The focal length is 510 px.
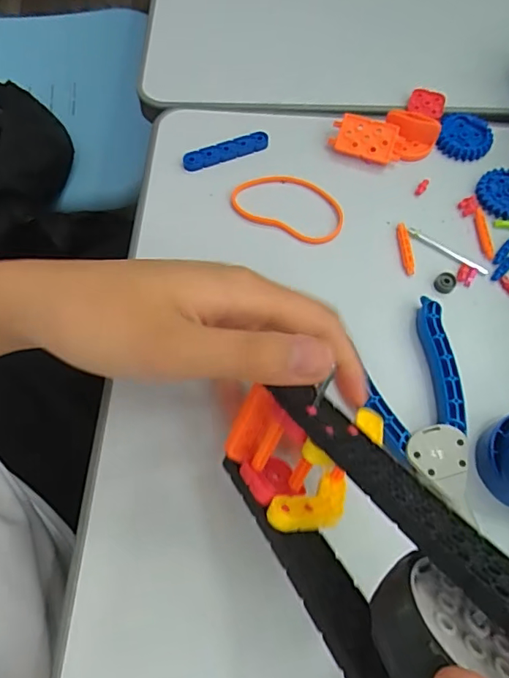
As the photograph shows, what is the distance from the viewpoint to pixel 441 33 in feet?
2.525

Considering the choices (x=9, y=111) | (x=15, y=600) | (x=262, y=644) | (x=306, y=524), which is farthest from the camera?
(x=9, y=111)

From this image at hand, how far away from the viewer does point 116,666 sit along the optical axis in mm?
228

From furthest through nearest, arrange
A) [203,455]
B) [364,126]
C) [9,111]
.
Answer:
[9,111], [364,126], [203,455]

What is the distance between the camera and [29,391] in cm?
47.9

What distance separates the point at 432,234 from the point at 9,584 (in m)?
0.348

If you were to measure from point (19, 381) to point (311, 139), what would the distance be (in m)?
0.338

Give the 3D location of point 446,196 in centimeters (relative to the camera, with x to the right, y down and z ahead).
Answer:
(13.0, -9.6, 34.5)

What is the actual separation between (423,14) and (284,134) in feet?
1.818

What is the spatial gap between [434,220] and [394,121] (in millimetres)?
74

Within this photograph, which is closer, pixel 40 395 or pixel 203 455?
pixel 203 455

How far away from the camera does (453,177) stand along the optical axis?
35.2 cm

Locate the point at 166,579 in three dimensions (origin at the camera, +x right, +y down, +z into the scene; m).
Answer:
(-0.042, 0.115, 0.244)

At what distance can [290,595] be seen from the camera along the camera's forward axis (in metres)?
0.238

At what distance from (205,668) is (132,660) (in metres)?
0.033

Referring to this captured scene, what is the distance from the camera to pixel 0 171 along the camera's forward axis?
0.657 m

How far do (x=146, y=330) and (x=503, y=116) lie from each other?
0.334 metres

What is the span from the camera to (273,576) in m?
0.243

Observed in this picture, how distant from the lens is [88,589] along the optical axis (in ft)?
0.785

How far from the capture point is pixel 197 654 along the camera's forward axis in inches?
9.10

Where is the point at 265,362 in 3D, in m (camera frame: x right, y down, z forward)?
(0.004, 0.008, 0.185)

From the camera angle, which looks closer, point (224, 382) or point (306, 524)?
point (306, 524)

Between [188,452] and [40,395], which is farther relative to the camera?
[40,395]
